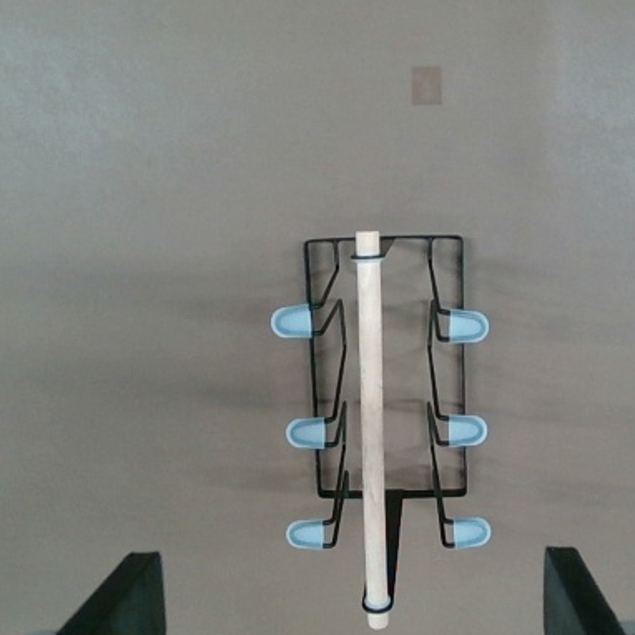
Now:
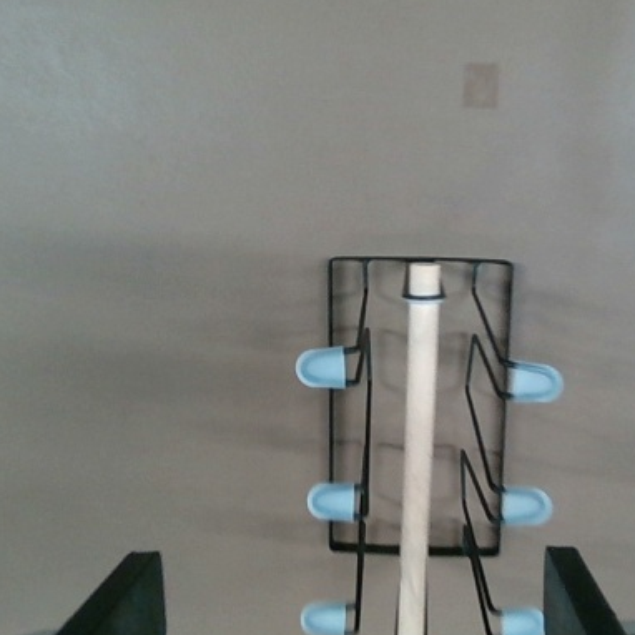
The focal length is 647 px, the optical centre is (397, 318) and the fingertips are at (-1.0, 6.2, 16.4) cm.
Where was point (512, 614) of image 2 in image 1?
[462, 522]
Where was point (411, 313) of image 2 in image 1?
[358, 271]
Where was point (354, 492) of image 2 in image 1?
[325, 424]
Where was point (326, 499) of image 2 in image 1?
[302, 431]
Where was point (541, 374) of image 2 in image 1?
[472, 320]
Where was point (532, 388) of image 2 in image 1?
[465, 331]
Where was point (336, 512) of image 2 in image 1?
[311, 442]
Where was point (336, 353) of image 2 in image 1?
[303, 309]
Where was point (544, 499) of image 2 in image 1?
[482, 425]
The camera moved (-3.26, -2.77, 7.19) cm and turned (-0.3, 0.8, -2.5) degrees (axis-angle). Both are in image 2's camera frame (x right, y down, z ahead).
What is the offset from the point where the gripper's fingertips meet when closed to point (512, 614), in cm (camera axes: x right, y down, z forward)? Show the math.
In image 1: (462, 522)
Lens distortion: small
Corrected for the turn = (462, 522) rotated by (0.3, -0.8, 2.5) degrees = (444, 520)
Shift in y = 520 - 614 = -94 px
Pixels from centre = 520 - 318 = 202 px
Depth = (focal length * move down - pixels from centre * move ahead) / shift = (647 * (-2.77) - 202 * 7.19) / (-94) = (-1792.19 - 1452.38) / (-94) = -3244.57 / (-94) = 34.5 cm
Right of the camera = (x - centre x) * depth / focal length = (512 - 397) * 34.5 / 647 = 6.1 cm
Down from the camera = (y - centre y) * depth / focal length = (614 - 318) * 34.5 / 647 = 15.8 cm
Offset = (right, down, depth) - fingertips = (6.1, 15.8, 34.5) - (-1.0, 6.2, 16.4) = (7.1, 9.6, 18.1) cm
Between the fingers? no
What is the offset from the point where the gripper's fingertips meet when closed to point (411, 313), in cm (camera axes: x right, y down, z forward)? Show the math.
In image 1: (358, 271)
Lens distortion: small
Corrected for the turn = (358, 271) rotated by (0.3, -0.8, 2.5) degrees = (351, 266)
Shift in x = 351 - 411 = -60 px
Pixels from centre = 351 - 397 = -46 px
Depth = (focal length * move right - pixels from centre * move ahead) / shift = (647 * (-3.26) - (-46) * 7.19) / (-60) = (-2109.22 - (-330.74)) / (-60) = -1778.48 / (-60) = 29.6 cm
Right of the camera = (x - centre x) * depth / focal length = (411 - 397) * 29.6 / 647 = 0.6 cm
Down from the camera = (y - centre y) * depth / focal length = (313 - 318) * 29.6 / 647 = -0.2 cm
Offset = (right, down, depth) - fingertips = (0.6, -0.2, 29.6) - (-1.0, 6.2, 16.4) = (1.6, -6.4, 13.2) cm
Between the fingers? no
